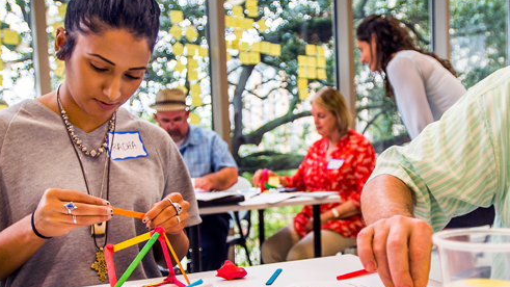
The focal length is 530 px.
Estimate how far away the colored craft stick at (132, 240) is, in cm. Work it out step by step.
Edge pixels: (113, 249), (151, 234)
Actual size ≈ 8.7 cm
Apparent size = √((151 − 113)² + (249 − 234)²) = 41 px
Distance from the camera = focal length × actual size ÷ apparent size = 530 × 8.7 ÷ 41 = 112.5 cm
